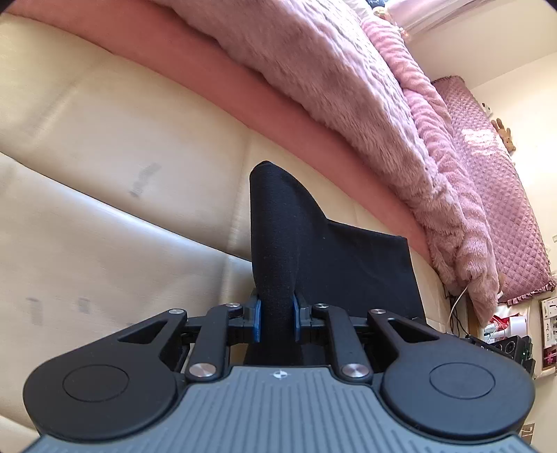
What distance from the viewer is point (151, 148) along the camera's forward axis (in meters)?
0.19

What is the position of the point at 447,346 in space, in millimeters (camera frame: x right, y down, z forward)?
(52, 35, 62)

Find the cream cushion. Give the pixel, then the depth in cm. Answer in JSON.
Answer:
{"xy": [146, 179], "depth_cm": 18.1}

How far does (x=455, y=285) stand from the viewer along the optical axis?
0.63m

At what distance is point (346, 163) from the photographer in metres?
0.41

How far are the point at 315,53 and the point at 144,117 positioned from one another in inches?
9.53

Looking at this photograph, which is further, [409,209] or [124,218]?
[409,209]

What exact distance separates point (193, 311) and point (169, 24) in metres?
0.33

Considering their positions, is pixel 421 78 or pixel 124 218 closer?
pixel 124 218

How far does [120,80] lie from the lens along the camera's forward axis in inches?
7.09

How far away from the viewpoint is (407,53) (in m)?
1.14

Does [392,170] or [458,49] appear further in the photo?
[458,49]

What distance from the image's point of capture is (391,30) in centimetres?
116.6

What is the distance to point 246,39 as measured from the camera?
0.865 ft

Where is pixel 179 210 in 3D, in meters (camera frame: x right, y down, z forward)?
(-0.078, -0.017, 0.194)

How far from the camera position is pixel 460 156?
57.98 inches

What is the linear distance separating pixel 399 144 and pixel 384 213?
0.451ft

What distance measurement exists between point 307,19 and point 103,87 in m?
0.27
